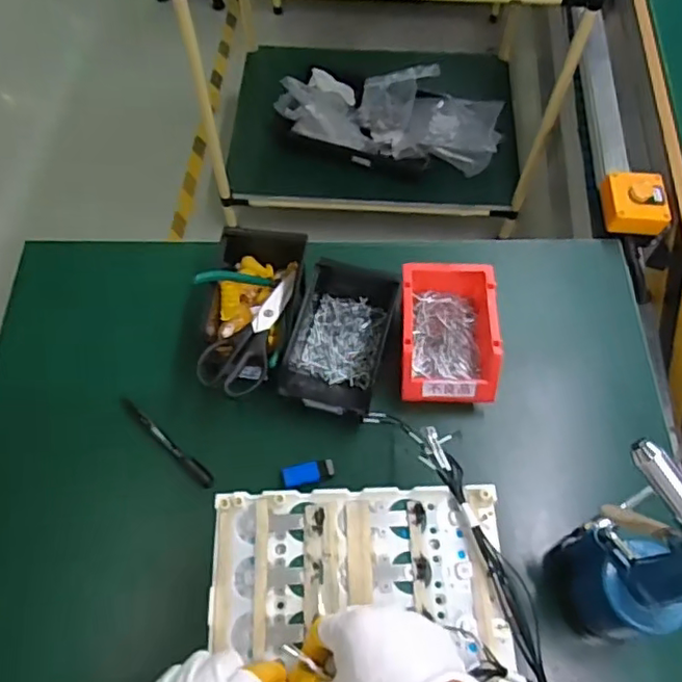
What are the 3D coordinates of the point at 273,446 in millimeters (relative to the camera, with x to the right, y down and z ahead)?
(-81, 127, 750)

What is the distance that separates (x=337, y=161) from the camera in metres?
1.821

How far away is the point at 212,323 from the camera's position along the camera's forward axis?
2.522 ft

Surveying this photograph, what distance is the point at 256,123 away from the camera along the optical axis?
6.003 feet

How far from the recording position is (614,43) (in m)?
1.194

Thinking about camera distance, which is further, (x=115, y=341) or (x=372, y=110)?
(x=372, y=110)

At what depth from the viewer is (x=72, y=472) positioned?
2.497 ft

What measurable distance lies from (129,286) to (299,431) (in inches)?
14.21

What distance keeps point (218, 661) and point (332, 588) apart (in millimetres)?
111

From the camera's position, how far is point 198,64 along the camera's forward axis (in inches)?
53.52

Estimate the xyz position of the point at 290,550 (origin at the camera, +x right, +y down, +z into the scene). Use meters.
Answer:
(-0.042, 0.174, 0.518)

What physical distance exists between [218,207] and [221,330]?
1262 millimetres

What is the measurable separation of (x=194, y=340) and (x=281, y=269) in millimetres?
146

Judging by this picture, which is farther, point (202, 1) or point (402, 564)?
point (202, 1)

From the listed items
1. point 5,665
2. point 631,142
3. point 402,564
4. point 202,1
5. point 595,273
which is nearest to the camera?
point 402,564

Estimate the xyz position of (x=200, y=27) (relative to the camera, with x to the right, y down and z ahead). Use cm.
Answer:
(-56.5, -125.7, 250.1)

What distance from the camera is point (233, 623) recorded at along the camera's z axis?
49.2cm

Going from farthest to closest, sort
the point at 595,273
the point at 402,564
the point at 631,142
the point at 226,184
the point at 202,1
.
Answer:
the point at 202,1 → the point at 226,184 → the point at 631,142 → the point at 595,273 → the point at 402,564

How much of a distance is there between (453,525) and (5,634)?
1.651ft

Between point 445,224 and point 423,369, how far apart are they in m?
1.186

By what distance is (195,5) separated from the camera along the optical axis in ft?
8.143

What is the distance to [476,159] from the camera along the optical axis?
1776 mm

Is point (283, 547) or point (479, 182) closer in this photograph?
point (283, 547)
